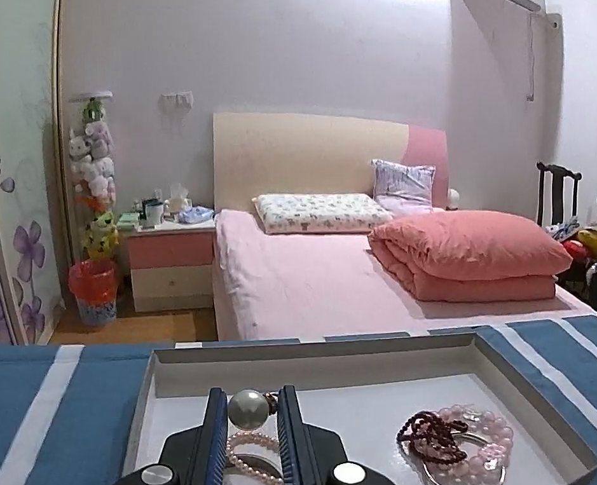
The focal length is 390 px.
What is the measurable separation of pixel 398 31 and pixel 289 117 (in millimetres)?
981

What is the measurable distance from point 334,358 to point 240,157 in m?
1.913

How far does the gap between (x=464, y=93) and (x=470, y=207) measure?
0.818 m

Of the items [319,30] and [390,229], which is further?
[319,30]

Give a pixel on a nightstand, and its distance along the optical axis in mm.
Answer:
(170, 264), 1910 mm

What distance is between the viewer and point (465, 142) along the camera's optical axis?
100.00 inches

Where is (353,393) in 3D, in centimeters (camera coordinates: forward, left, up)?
(32.5, -5.1, -13.1)

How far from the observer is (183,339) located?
68.12 inches

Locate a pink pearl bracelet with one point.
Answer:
(253, 439)

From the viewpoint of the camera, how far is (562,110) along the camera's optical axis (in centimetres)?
255.4

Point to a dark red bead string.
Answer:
(435, 438)

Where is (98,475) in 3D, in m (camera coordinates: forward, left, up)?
(0.207, 0.135, -0.157)

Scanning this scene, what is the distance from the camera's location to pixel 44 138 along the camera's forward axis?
1677 millimetres

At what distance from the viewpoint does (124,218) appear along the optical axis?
1.929 metres

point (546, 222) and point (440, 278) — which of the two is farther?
point (546, 222)

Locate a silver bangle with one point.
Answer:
(464, 480)

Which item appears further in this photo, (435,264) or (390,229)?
(390,229)

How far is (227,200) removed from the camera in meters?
2.169

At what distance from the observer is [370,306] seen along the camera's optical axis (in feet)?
3.953

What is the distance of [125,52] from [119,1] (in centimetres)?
34.3

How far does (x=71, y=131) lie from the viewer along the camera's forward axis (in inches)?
69.75

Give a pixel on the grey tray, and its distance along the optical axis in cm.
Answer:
(534, 397), 28.2 cm

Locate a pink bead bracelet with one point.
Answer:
[486,445]
